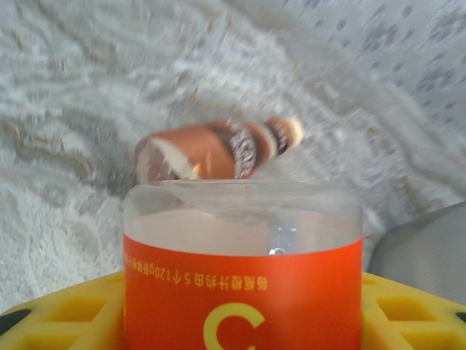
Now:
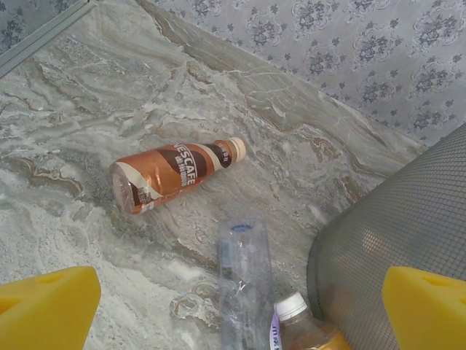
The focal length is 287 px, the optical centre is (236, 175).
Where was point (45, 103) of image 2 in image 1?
[42, 42]
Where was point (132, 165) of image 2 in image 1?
[177, 146]
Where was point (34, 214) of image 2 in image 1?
[24, 201]
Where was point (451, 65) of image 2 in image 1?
out of view
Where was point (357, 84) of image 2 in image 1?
[417, 69]
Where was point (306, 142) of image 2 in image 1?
[360, 131]
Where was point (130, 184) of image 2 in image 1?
[172, 171]
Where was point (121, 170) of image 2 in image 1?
[160, 151]
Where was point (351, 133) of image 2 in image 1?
[405, 125]
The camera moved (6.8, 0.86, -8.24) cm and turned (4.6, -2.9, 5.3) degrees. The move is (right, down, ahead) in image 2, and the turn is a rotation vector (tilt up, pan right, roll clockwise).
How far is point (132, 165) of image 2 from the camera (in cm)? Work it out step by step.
In image 1: (177, 146)
Lens distortion: small
Without the rotation = (177, 146) rotated by (-4.6, 2.9, -5.3) degrees = (191, 174)
Parallax in x = 191 − 132 = 59 px
Pixels from centre = 191 − 236 = -45 px
Depth = (focal length × move right − pixels from centre × move ahead) / parallax = (287 × 6.8 − (-45) × (-8.24)) / 59 = (1951.6 − 370.8) / 59 = 1580.8 / 59 = 26.8 cm
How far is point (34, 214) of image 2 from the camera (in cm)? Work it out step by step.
In image 1: (24, 201)
Lens distortion: small
Without the rotation = (24, 201) rotated by (-4.6, 2.9, -5.3) degrees = (47, 242)
Parallax in y = 242 − 214 = 28 px
Pixels from centre = 242 − 175 = 67 px
Depth = (focal length × move down − pixels from centre × move ahead) / parallax = (287 × 0.86 − 67 × (-8.24)) / 28 = (246.82 − (-552.08)) / 28 = 798.9 / 28 = 28.5 cm
